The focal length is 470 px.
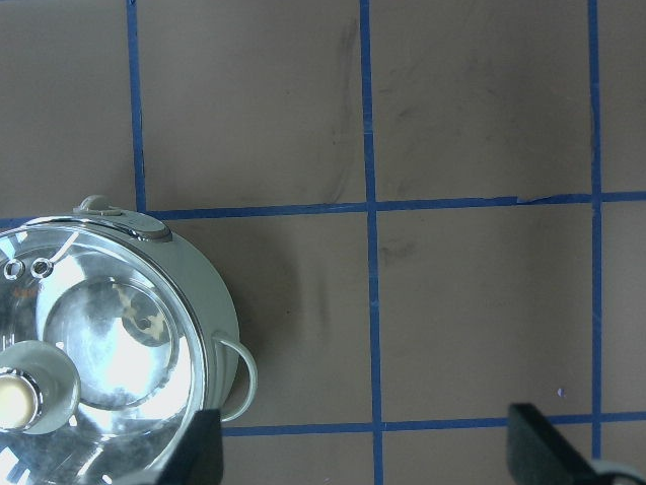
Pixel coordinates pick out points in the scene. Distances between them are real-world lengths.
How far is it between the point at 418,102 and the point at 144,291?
0.33 meters

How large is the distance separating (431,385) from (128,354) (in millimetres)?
307

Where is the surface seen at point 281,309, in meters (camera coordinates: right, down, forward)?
(-0.044, 0.072, 0.499)

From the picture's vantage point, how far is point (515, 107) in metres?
0.48

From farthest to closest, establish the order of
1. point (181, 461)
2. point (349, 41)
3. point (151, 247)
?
1. point (349, 41)
2. point (151, 247)
3. point (181, 461)

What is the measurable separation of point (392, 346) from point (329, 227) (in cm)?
14.3

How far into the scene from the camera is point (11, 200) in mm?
499

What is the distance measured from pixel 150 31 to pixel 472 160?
1.176 feet

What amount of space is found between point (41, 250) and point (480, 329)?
0.42 metres

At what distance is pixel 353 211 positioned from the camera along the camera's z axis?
0.49 m

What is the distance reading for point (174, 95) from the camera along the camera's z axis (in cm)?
48.8

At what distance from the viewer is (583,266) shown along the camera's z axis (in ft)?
1.60

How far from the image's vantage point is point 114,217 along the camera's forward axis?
418 mm

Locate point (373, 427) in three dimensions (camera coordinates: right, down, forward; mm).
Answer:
(55, 199, 504)

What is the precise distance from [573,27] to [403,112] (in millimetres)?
194

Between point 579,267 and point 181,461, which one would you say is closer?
point 181,461

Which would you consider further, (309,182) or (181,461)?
(309,182)

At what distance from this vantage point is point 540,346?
494 millimetres

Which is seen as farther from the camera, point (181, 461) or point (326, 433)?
point (326, 433)

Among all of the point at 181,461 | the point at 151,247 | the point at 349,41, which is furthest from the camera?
the point at 349,41

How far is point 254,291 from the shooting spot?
49.8 centimetres

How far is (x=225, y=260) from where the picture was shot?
1.631 ft

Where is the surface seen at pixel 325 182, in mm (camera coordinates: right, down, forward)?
(2, -63, 490)
